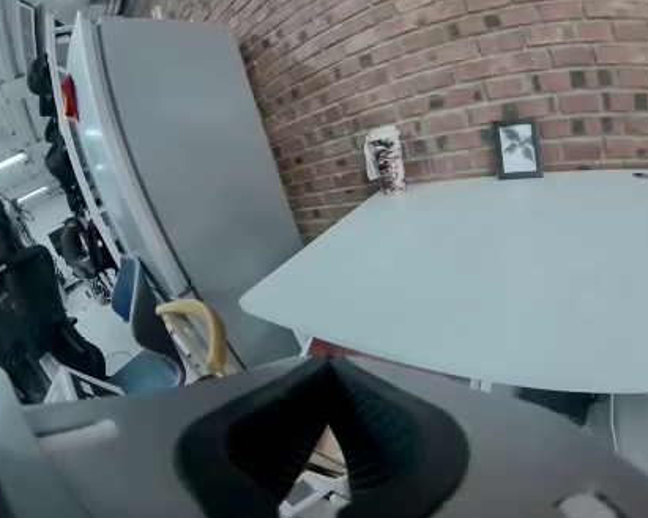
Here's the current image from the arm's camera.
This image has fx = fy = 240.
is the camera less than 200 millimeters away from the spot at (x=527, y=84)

no

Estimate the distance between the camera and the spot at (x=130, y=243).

From the viewpoint of this photo, the spot at (x=130, y=243) is 645 millimeters away.

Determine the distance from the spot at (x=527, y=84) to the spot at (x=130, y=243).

A string stretched from the spot at (x=527, y=84) to the spot at (x=130, y=243) would measure 1205 millimeters.

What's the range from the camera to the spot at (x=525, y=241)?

The distance between the lens and the spot at (x=525, y=241) is 267 millimeters.

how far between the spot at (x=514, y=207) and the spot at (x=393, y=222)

A string stretched from the spot at (x=514, y=207) to the spot at (x=393, y=222) would measure 236 millimeters.

